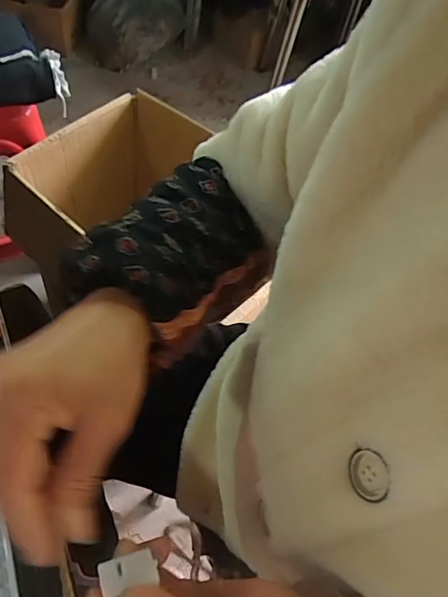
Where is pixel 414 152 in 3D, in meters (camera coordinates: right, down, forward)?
(0.080, -0.062, 0.229)

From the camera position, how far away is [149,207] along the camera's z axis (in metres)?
0.295

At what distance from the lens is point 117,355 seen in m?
0.226

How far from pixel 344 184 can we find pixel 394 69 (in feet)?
0.164

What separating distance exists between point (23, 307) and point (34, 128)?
0.419 metres

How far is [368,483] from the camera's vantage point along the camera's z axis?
22.1cm

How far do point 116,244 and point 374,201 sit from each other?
0.131m

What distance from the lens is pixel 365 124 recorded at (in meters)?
0.233

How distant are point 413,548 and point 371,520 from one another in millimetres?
20

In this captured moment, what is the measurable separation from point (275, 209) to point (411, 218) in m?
0.113

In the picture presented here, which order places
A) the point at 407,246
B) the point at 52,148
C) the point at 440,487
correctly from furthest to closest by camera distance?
1. the point at 52,148
2. the point at 407,246
3. the point at 440,487

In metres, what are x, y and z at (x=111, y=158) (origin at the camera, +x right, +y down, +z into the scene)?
(-0.254, -0.295, 1.023)

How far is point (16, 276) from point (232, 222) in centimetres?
108.1

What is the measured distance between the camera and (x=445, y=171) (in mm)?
213

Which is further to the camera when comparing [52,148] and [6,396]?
[52,148]

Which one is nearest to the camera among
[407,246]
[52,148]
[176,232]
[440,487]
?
[440,487]

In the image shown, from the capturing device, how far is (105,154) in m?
0.989

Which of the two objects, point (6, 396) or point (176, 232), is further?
point (176, 232)

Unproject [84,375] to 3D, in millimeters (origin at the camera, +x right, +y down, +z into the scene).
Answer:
(-67, 37, 210)

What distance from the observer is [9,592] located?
0.240 meters

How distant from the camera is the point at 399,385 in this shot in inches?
8.28

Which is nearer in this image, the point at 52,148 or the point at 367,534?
the point at 367,534

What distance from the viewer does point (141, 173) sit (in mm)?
1159
